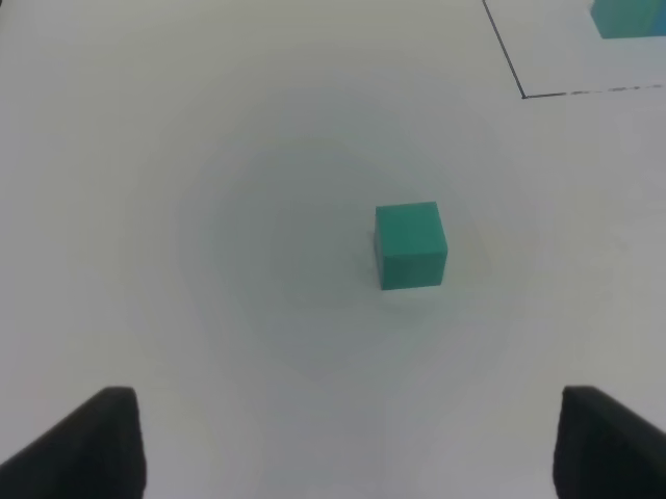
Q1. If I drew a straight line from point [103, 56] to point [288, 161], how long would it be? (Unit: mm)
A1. It comes to 215 mm.

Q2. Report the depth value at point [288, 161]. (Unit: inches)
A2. Approximately 19.4 in.

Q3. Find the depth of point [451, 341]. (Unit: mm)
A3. Point [451, 341] sits about 401 mm away.

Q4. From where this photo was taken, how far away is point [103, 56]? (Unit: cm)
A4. Estimated at 57.2 cm.

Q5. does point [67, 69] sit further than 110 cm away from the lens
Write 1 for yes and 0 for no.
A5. 0

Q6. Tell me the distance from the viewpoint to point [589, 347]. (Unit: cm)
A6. Close to 39.7 cm.

